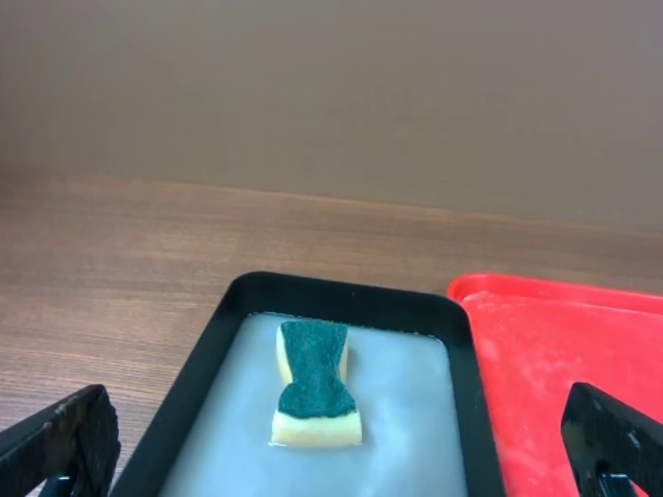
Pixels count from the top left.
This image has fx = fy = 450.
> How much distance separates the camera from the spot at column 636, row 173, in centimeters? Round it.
I'd say 58 cm.
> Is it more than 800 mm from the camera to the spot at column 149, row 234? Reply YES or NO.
NO
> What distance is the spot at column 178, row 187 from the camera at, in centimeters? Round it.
The depth is 63 cm.
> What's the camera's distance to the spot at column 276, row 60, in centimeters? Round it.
Approximately 55 cm.
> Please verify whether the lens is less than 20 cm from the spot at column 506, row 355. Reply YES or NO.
NO
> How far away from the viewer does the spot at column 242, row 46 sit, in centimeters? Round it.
Around 55 cm.
